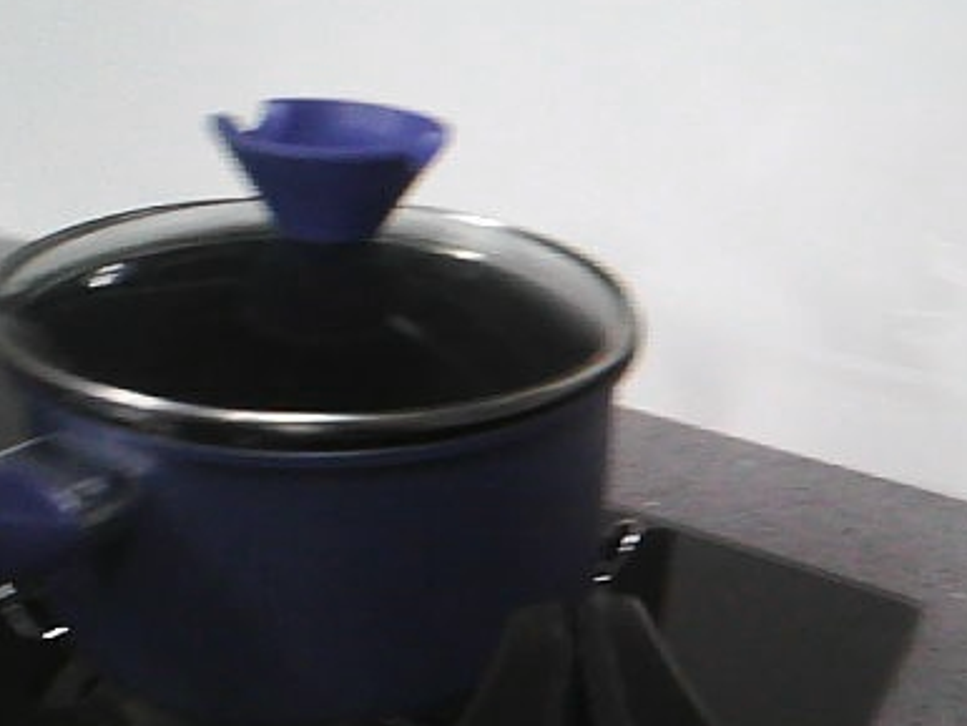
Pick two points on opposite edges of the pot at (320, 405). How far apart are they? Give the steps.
Actual size ≈ 17.3 cm
Edges: (38, 241), (446, 705)
Size in the image = √((446 - 38)² + (705 - 241)²) = 618 px
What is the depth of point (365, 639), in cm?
29.7
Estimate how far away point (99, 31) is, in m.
0.710
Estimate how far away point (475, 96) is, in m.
0.606
